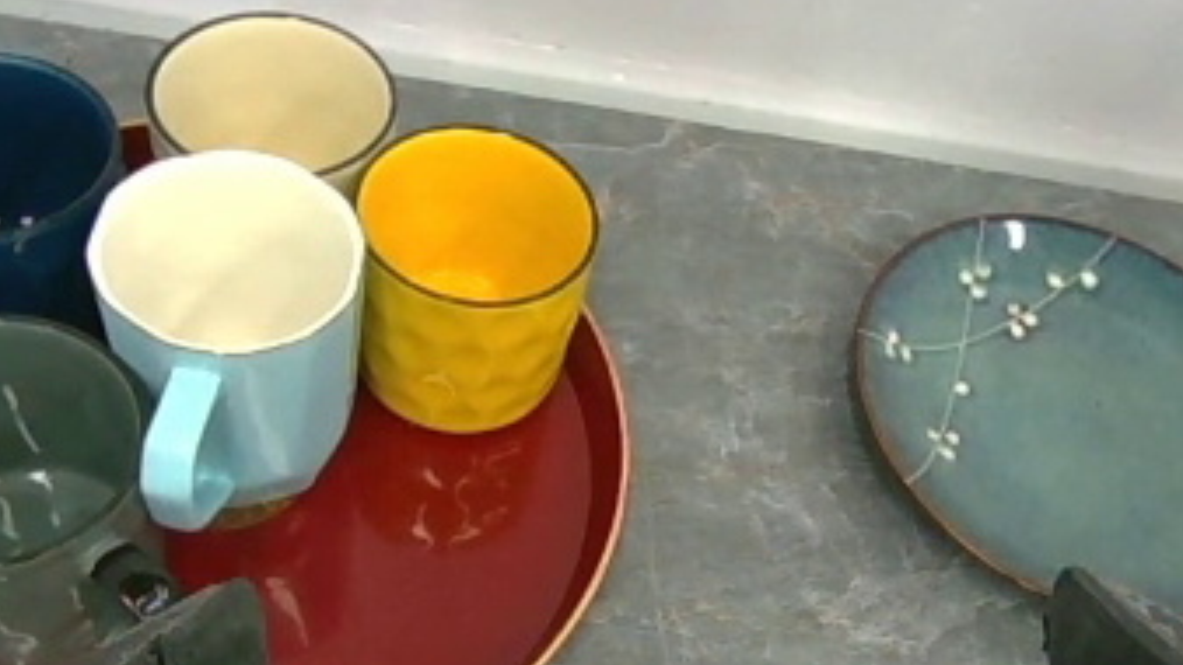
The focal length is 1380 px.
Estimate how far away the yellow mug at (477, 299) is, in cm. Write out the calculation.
True size ≈ 11.1 cm
Edge pixels: (477, 131), (477, 428)
Size in the image = 428 - 131 = 297 px
Depth = focal length × true size / size in the image = 1380 × 11.1 / 297 = 51.6 cm
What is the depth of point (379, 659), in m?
0.48
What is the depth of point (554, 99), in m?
0.66
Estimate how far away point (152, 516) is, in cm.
41.0
